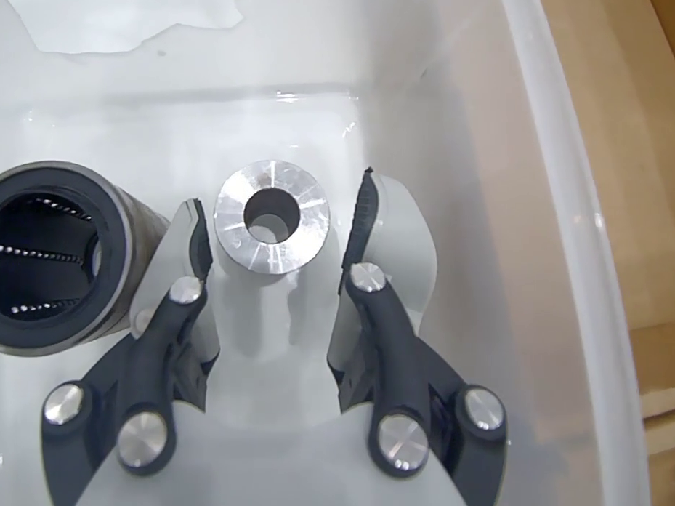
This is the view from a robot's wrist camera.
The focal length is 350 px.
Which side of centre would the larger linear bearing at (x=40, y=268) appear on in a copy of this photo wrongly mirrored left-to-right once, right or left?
right
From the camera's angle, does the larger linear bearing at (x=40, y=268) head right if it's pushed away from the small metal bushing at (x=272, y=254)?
no
